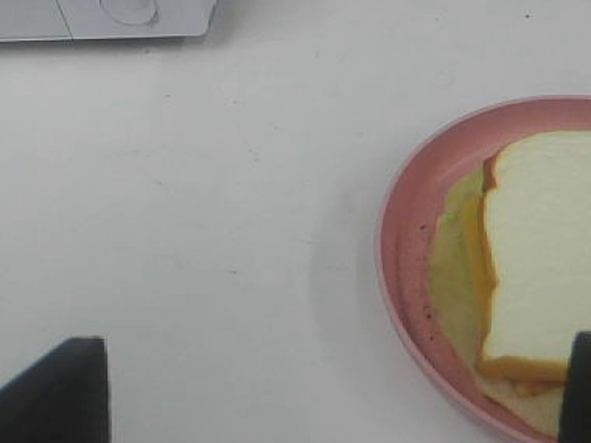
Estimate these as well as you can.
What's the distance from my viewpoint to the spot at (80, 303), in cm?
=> About 42.3 centimetres.
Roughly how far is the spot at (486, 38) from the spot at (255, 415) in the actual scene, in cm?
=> About 30.0 centimetres.
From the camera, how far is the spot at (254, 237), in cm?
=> About 43.8 centimetres.
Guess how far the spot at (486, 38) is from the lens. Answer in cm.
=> About 51.9 centimetres.
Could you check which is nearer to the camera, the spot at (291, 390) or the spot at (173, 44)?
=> The spot at (291, 390).
